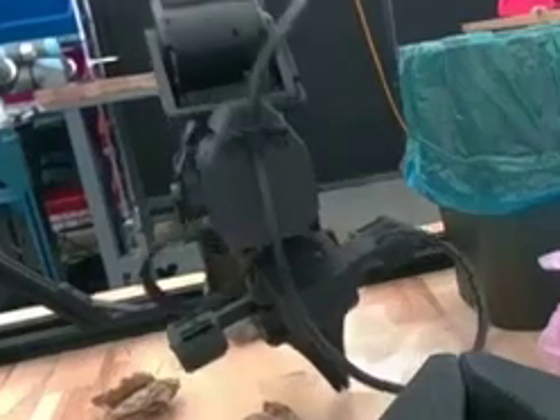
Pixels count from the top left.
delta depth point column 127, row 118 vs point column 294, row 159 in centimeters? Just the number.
335.3
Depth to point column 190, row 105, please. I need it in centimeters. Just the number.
44.9
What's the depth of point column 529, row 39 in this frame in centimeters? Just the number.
50.5
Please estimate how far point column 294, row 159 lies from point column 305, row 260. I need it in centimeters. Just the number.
7.5
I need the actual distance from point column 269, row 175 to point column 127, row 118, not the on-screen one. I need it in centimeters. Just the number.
345.9
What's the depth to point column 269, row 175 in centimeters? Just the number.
40.2
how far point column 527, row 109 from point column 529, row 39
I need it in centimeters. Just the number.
4.9
